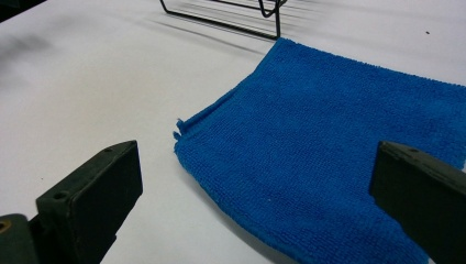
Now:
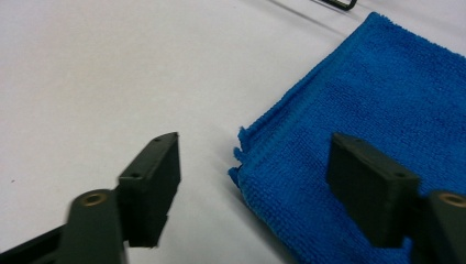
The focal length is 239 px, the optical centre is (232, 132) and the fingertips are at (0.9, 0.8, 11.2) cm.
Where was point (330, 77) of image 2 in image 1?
[248, 83]
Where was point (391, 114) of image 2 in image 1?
[289, 101]
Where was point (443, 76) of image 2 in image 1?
[329, 71]
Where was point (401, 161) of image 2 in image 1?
[293, 129]
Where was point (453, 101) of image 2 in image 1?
[335, 87]
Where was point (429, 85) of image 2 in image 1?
[320, 79]
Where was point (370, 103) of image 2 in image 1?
[274, 96]
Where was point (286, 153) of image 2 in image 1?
[209, 132]
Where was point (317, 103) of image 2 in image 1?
[238, 101]
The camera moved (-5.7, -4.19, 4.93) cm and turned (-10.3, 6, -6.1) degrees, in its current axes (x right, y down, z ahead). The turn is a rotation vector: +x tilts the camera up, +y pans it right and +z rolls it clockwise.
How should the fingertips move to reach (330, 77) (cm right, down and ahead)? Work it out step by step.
In image 1: (248, 83)
Lens distortion: small
With the camera's turn undone = (248, 83) rotated by (10.3, -6, 6.1) degrees = (231, 37)
Disparity in x = 231 - 330 = -99 px
Pixels from centre = 231 - 232 = -1 px
Depth = (focal length * move right - pixels from centre * move ahead) / disparity = (239 * (-5.7) - (-1) * 4.93) / (-99) = (-1362.3 - (-4.93)) / (-99) = -1357.37 / (-99) = 13.7 cm
Right of the camera = (x - centre x) * depth / focal length = (330 - 232) * 13.7 / 239 = 5.6 cm
Down from the camera = (y - centre y) * depth / focal length = (77 - 132) * 13.7 / 239 = -3.2 cm
Offset = (right, down, depth) - fingertips = (5.6, -3.2, 13.7) - (0.9, 0.8, 11.2) = (4.7, -4.0, 2.5) cm
Would closing now pinch that exact spot? no
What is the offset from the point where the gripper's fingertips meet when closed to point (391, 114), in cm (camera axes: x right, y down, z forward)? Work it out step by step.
In image 1: (289, 101)
Lens distortion: small
With the camera's turn undone = (289, 101) rotated by (10.3, -6, 6.1) degrees = (270, 62)
Disparity in x = 270 - 391 = -121 px
Pixels from centre = 270 - 232 = 38 px
Depth = (focal length * move right - pixels from centre * move ahead) / disparity = (239 * (-5.7) - 38 * 4.93) / (-121) = (-1362.3 - 187.34) / (-121) = -1549.64 / (-121) = 12.8 cm
Right of the camera = (x - centre x) * depth / focal length = (391 - 232) * 12.8 / 239 = 8.5 cm
Down from the camera = (y - centre y) * depth / focal length = (114 - 132) * 12.8 / 239 = -1.0 cm
Offset = (right, down, depth) - fingertips = (8.5, -1.0, 12.8) - (0.9, 0.8, 11.2) = (7.6, -1.8, 1.6) cm
Would closing now pinch that exact spot? no
